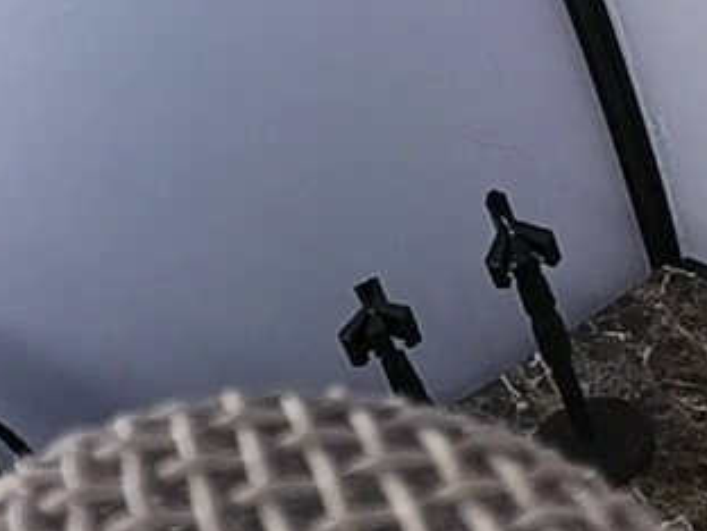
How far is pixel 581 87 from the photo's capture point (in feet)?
2.57

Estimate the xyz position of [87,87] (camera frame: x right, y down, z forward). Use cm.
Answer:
(-22.9, -15.1, 62.8)

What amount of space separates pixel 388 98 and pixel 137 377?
35.6 cm

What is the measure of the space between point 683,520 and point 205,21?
1.846 feet

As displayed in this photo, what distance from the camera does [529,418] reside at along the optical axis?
707 millimetres

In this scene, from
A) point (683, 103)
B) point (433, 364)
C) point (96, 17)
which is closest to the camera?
point (96, 17)

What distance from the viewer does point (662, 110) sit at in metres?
0.75

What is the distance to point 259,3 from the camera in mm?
655

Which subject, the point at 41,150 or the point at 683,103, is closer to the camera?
the point at 41,150

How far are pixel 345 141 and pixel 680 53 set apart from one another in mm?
331

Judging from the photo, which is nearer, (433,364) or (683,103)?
(683,103)

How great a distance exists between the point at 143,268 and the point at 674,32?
0.54m

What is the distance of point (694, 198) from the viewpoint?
0.77 meters

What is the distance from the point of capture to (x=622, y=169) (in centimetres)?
82.8

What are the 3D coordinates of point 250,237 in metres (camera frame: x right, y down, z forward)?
(-0.095, -0.026, 0.713)

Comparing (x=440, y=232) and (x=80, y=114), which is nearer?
(x=80, y=114)

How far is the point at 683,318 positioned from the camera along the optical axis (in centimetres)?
72.7

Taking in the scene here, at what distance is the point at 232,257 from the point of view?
2.341 ft

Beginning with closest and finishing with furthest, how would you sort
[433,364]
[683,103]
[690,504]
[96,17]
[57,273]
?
[690,504] → [96,17] → [57,273] → [683,103] → [433,364]

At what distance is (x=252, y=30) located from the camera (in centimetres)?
66.0

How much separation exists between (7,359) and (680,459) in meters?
0.59

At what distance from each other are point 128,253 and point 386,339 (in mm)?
287

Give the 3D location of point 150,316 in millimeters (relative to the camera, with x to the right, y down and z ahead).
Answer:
(-187, 49, 704)
